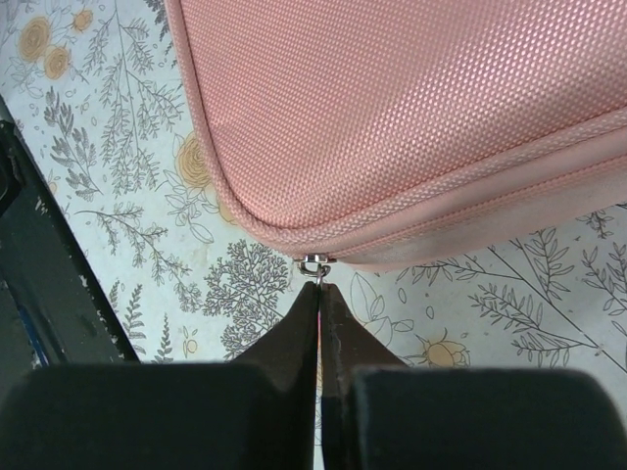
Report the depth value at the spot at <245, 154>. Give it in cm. Its depth is about 12.6 centimeters.
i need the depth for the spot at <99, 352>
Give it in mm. 281 millimeters.
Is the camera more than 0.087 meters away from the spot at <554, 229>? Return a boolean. True
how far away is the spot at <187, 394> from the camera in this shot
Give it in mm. It's about 32 millimeters away.
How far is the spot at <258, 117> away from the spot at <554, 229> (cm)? Straight line: 14.1 centimeters.
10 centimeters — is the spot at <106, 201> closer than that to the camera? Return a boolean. False
